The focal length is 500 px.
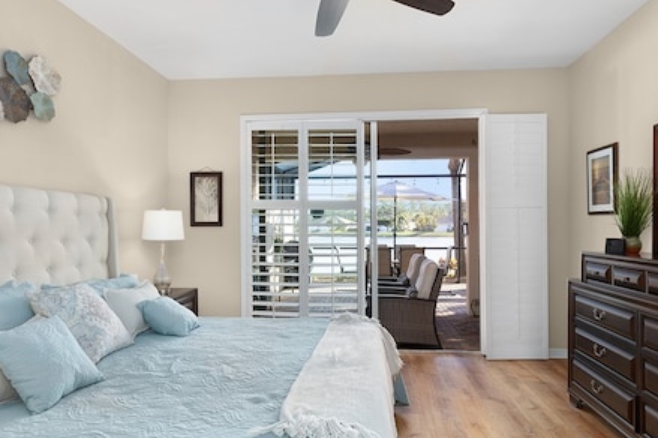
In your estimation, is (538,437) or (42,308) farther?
(538,437)

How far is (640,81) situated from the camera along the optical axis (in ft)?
11.2

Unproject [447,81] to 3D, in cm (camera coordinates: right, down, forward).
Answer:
(110, -128, 470)

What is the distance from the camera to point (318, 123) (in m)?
4.80

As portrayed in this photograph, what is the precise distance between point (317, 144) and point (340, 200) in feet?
1.89

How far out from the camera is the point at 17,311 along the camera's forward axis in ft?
7.26

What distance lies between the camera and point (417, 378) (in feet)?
13.1

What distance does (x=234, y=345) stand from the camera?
102 inches

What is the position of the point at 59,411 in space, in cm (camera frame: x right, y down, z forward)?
(-91, 65, 167)

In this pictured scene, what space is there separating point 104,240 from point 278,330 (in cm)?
143

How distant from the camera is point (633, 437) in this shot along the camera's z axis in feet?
8.66

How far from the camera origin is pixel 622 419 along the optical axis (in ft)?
9.01

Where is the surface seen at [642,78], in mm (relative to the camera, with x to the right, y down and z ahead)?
(2102, -941, 3404)

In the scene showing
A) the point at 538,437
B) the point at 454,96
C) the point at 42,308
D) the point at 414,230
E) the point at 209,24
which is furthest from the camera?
the point at 414,230

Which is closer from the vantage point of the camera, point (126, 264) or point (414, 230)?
point (126, 264)

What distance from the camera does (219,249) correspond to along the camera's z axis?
4893 millimetres

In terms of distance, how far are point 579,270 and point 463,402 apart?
5.99 feet

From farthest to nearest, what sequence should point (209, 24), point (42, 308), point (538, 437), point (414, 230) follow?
point (414, 230), point (209, 24), point (538, 437), point (42, 308)

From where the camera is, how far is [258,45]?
4.01m

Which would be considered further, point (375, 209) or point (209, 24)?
point (375, 209)

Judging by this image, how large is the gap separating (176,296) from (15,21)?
2.09m

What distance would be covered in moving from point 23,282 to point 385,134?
17.7 feet

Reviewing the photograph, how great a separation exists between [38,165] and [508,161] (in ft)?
12.4
